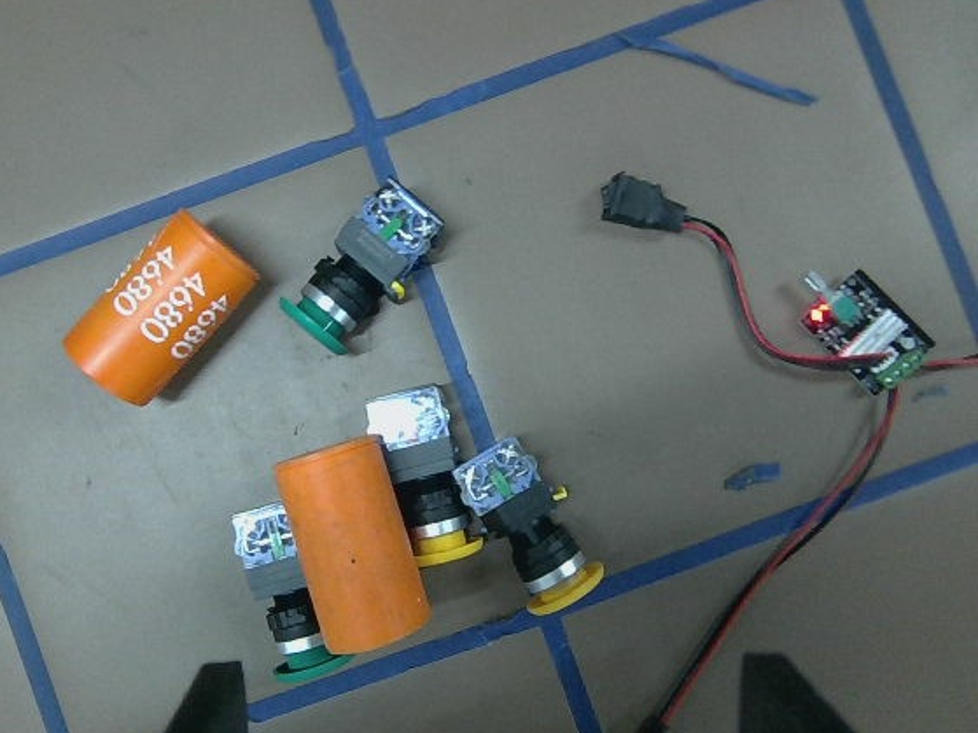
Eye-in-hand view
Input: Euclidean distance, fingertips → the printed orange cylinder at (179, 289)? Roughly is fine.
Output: 238 mm
